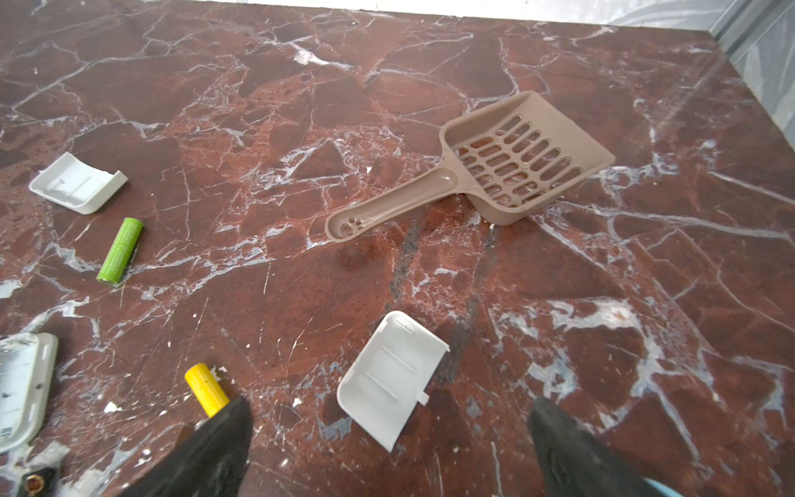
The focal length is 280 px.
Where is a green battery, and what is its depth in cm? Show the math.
Position in the image: (117, 259)
Edges: (106, 284), (136, 219)
Size in pixels = √((136 − 106)² + (284 − 219)²) = 72 px
True size ≈ 4.5 cm
Depth = focal length × true size ÷ size in pixels = 280 × 4.5 ÷ 72 = 17.5 cm
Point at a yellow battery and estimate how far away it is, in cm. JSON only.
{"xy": [205, 387], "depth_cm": 14.6}
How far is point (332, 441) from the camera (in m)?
0.14
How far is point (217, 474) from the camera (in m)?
0.08
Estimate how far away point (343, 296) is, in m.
0.18
